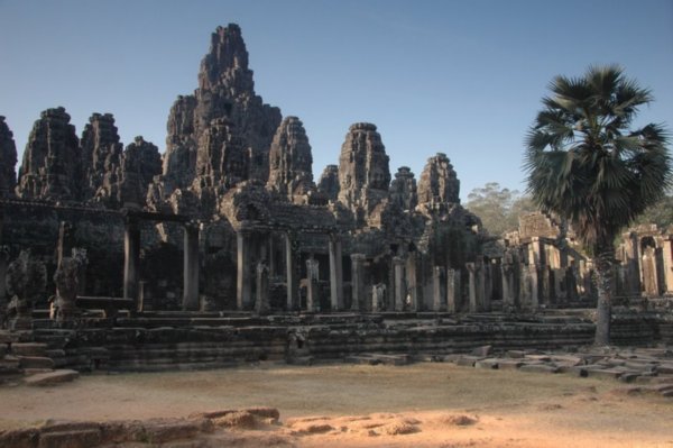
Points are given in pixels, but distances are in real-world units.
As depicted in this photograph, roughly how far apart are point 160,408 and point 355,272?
60.0 feet

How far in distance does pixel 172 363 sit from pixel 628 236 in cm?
3309

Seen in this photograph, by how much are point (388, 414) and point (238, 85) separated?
69.3m

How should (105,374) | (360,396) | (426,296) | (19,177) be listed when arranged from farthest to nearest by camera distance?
(19,177)
(426,296)
(105,374)
(360,396)

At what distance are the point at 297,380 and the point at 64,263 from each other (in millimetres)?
5761

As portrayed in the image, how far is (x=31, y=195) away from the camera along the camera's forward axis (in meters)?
39.4

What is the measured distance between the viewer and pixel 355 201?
169 feet

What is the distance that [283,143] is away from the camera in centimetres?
5816

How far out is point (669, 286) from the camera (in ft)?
120

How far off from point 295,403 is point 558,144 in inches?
472

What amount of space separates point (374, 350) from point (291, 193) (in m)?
39.3

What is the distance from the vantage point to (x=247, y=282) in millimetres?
21203

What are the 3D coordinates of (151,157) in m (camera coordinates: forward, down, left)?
(60.81, -6.26, 17.47)

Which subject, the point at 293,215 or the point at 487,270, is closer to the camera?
the point at 487,270

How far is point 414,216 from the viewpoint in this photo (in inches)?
1879

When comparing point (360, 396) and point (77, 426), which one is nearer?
point (77, 426)

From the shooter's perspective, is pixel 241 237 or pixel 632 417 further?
pixel 241 237

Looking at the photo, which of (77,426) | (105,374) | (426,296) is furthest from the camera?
(426,296)

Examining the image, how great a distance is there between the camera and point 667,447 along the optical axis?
563 cm

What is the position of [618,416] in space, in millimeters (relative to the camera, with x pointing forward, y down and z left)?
(7246, 2163, -3182)

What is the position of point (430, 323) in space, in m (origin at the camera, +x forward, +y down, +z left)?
(18.23, 2.83, -2.66)

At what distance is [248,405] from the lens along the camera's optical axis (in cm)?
777

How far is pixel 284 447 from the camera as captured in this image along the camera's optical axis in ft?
18.1
